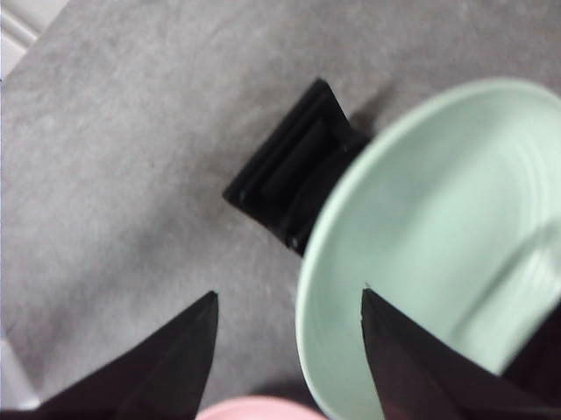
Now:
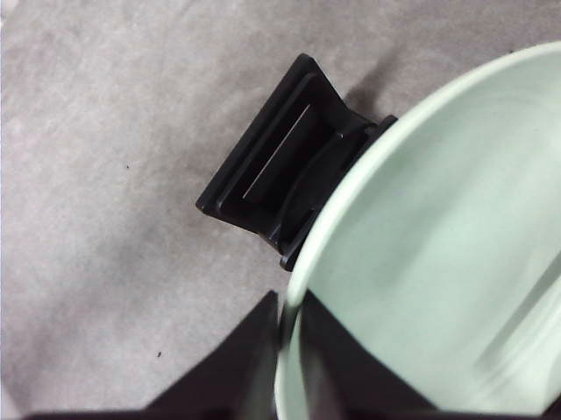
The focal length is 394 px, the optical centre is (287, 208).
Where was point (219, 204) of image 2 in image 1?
[242, 195]
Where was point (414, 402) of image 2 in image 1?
on the gripper
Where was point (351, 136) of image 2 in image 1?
[352, 148]
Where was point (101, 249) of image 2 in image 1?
[122, 236]
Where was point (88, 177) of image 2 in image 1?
[115, 172]
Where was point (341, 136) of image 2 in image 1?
[345, 148]
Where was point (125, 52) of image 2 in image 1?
[157, 65]
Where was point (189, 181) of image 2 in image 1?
[209, 180]
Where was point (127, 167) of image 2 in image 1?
[152, 165]
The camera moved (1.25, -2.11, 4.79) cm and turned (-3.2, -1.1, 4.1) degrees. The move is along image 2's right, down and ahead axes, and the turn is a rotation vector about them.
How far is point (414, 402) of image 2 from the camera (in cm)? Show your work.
Same point in image 1: it moves with the camera, so can't triangulate
Depth ≈ 6.7 cm
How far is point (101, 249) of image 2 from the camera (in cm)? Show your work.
Same point in image 1: (122, 236)
Lens distortion: small
With the camera's turn undone = (122, 236) rotated by (3.2, 1.1, -4.1) degrees = (133, 225)
Parallax in x = 133 - 101 = 32 px
Pixels from centre = 133 - 287 = -154 px
Depth = (focal length · move right - pixels from centre · move ahead) / parallax = (394 · 1.25 - (-154) · 4.79) / 32 = (492.5 - (-737.66)) / 32 = 1230.16 / 32 = 38.4 cm
